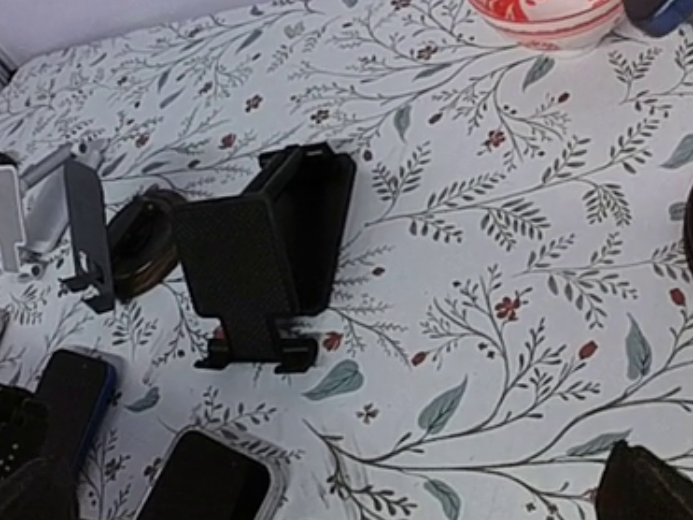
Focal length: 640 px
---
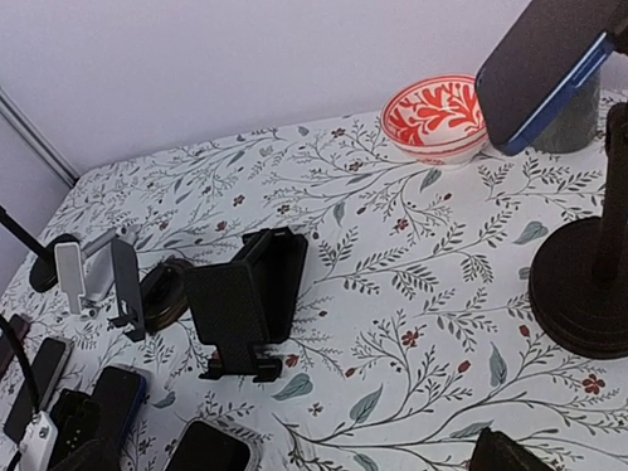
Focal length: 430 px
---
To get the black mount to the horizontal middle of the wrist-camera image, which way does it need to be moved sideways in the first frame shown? right
